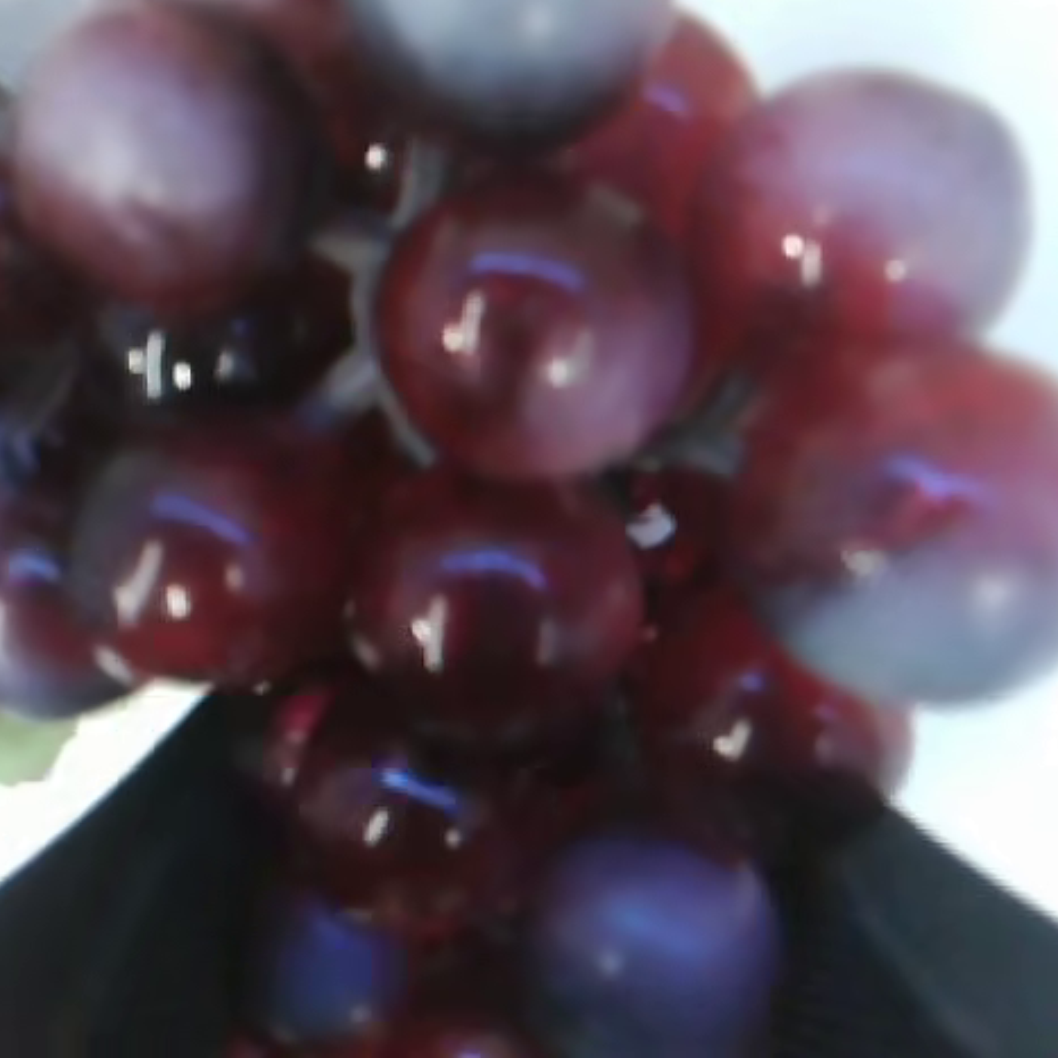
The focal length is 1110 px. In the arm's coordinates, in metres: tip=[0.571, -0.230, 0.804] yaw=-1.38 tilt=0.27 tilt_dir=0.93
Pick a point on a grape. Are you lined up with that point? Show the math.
Grape: pixel (504, 424)
Going straight down, the gripper lands at: (474, 704)
Offset right in the picture ≈ 0.008 m
Offset up in the picture ≈ 0.037 m
Picture right, in the arm's axes = (cos(yaw), sin(yaw)) = (cos(-1.38), sin(-1.38)) = (0.190, -0.982)
Picture up, in the arm's axes = (-sin(yaw), cos(yaw)) = (0.982, 0.190)
Move = offset right × picture right + offset up × picture up = 0.008 × (0.190, -0.982) + 0.037 × (0.982, 0.190) = (0.038, -0.001) m
New position = tip + move = (0.571, -0.230) + (0.038, -0.001) = (0.609, -0.231) m
Distance to move = √(0.038² + (-0.001)²) = 0.038 m
Lined up (within 0.02 m)? 0.038 ≥ 0.02, so no
